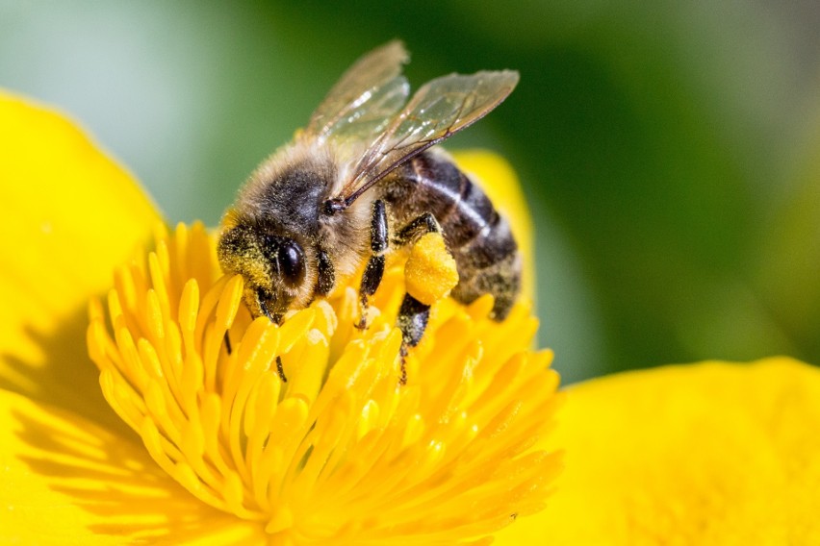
I'd like to know the distance between the honey bee seen at column 371, row 194 and the point at column 263, row 232. Use inches. Use a full sentence.
The honey bee seen at column 371, row 194 and the point at column 263, row 232 sit about 0.2 in from each other.
Can you estimate how far the yellow pollen clump seen at column 430, row 270 is from the point at column 176, row 258? Use inches. Use a full sentence.
The distance separating the point at column 176, row 258 and the yellow pollen clump seen at column 430, row 270 is roughly 0.4 in.
how far away is the honey bee seen at column 371, row 194 from the camera in this shot
Use inches. Use a full sentence.
The honey bee seen at column 371, row 194 appears at a camera distance of 2.5 in.
